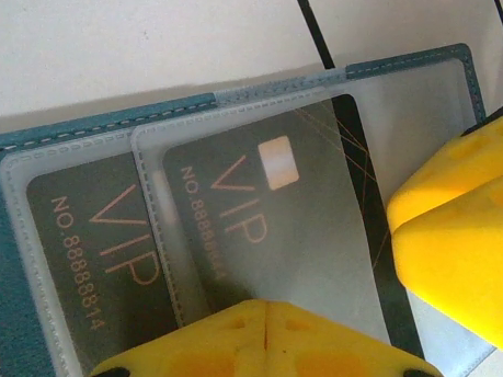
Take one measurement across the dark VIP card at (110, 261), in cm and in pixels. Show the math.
Physical size ≈ 2.0 cm
Endpoints: (52, 277), (155, 249)
Size in the image = sqrt((155 - 52)^2 + (277 - 249)^2) = 107 px
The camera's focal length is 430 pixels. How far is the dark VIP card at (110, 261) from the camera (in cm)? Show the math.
Depth = focal length * physical size / size in the image = 430 * 2.0 / 107 = 8.0 cm
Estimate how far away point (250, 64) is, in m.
0.112
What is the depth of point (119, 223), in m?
0.088
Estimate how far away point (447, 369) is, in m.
0.137
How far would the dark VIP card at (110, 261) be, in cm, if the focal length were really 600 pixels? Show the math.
Depth = focal length * physical size / size in the image = 600 * 2.0 / 107 = 11.2 cm
